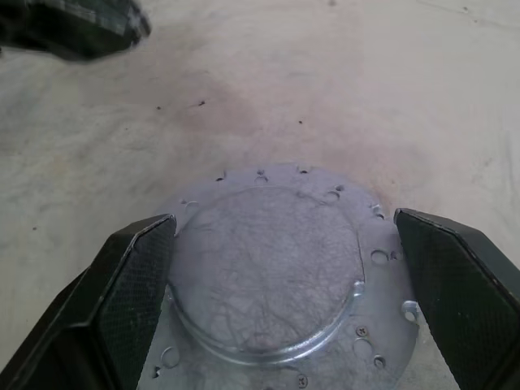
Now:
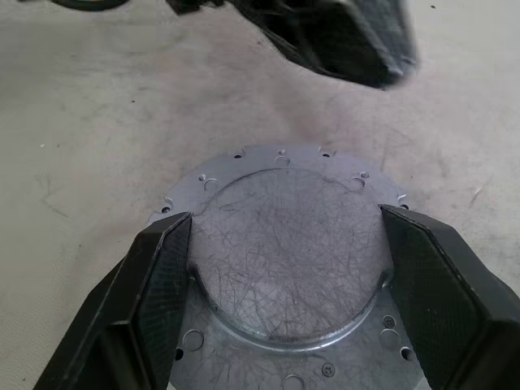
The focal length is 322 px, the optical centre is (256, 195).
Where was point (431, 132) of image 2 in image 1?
[383, 140]
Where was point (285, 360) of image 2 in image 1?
moved
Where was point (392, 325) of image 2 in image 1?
moved
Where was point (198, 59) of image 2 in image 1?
[114, 128]
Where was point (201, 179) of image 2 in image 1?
moved
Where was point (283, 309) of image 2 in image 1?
moved
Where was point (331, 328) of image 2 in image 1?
moved
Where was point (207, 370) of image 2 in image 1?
moved
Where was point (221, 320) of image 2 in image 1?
moved
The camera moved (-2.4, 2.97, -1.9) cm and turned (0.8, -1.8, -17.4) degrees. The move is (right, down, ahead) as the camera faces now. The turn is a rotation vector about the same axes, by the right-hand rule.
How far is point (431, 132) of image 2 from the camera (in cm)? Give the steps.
In image 1: (383, 140)
Lens distortion: small
Without the rotation = (383, 140) rotated by (-0.8, 1.8, 17.4) degrees = (405, 186)
Disparity in y = 186 - 132 = 54 px
Pixels from centre = 186 - 195 = -9 px
Depth = (focal length * move down - pixels from centre * move ahead) / disparity = (322 * 2.97 - (-9) * (-1.9)) / 54 = (956.34 - 17.1) / 54 = 939.24 / 54 = 17.4 cm
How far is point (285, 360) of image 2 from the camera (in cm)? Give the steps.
In image 1: it moved, so can't triangulate
Depth ≈ 7.8 cm
